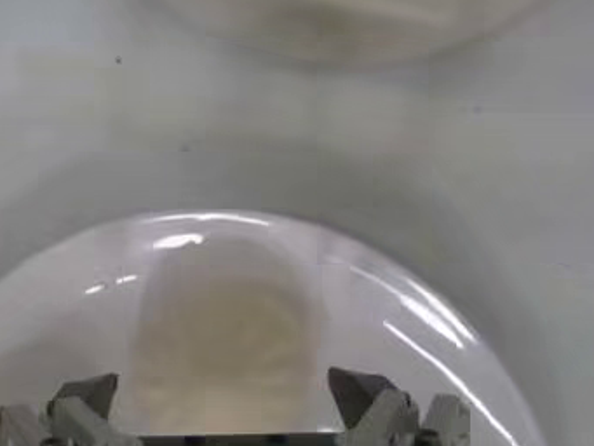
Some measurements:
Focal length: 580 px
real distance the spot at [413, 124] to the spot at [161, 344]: 17 centimeters
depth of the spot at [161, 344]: 26 centimeters
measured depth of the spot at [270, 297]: 27 centimeters
